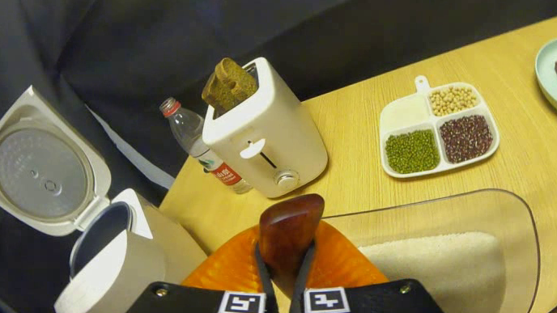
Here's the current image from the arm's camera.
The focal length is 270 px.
What distance is there between pixel (77,226) and pixel (493,33), in cm? A rough figure will do. Don't use digits.
ninety-two centimetres
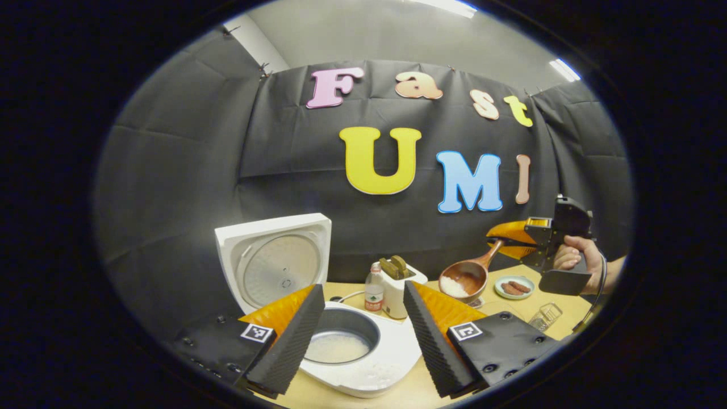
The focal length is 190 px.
What distance is there between the toaster at (398,285) and the pot at (341,343), in cm? A rough figure will do. Don't use digits.
twenty-seven centimetres
